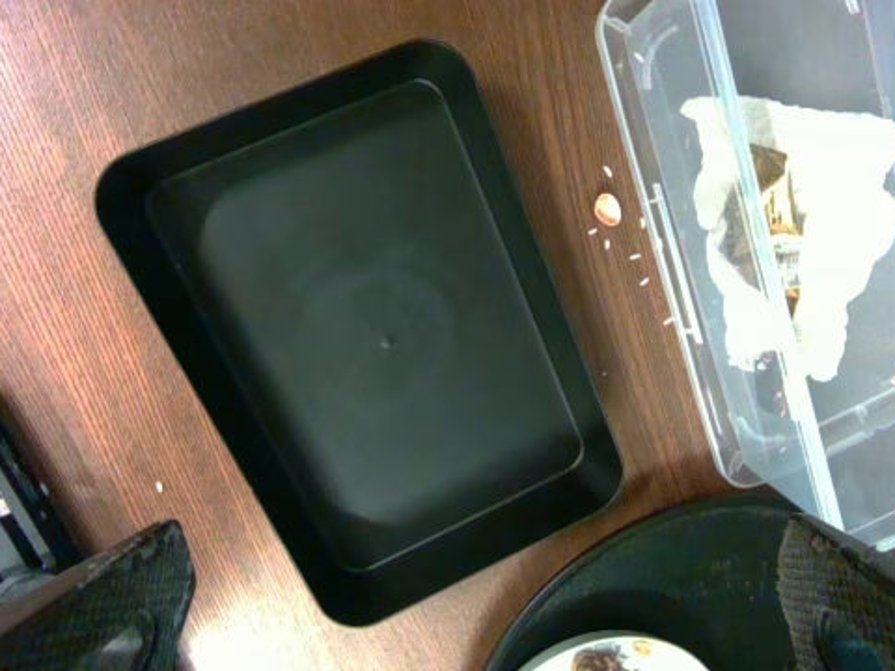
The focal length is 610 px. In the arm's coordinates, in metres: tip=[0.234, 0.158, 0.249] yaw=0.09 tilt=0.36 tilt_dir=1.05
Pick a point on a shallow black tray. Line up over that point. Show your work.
Shallow black tray: pixel (316, 226)
Spot straight below the gripper: (392, 325)
Offset right in the image ≈ -0.040 m
Offset up in the image ≈ 0.055 m
Image right, in the arm's axes = (cos(yaw), sin(yaw)) = (cos(0.09), sin(0.09)) = (0.996, 0.090)
Image up, in the arm's axes = (-sin(yaw), cos(yaw)) = (-0.090, 0.996)
Move = offset right · image right + offset up · image up = -0.040 · (0.996, 0.090) + 0.055 · (-0.090, 0.996) = (-0.045, 0.051) m
Goal = tip + move = (0.234, 0.158) + (-0.045, 0.051) = (0.189, 0.209) m
Distance to move = √((-0.045)² + 0.051²) = 0.068 m
Lined up before moving (within 0.02 m)? 0.068 ≥ 0.02, so no
